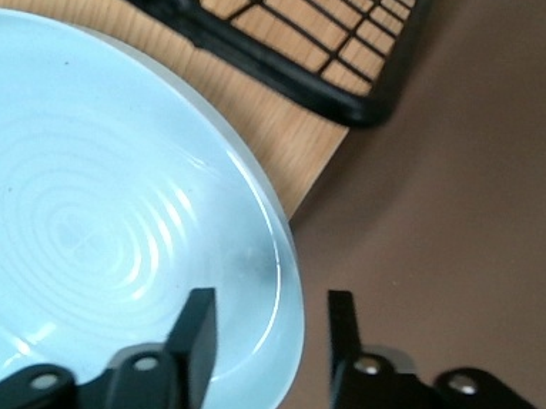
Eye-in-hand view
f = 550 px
Given the gripper's current pointing direction, how far ahead of the fingertips is the plate located at (47, 188)?

39 mm

camera view, up or down, to get the fingers pointed at the plate located at (47, 188)

up

What's the sideways correction so the jaws line up with the plate located at (47, 188)?

84 mm left

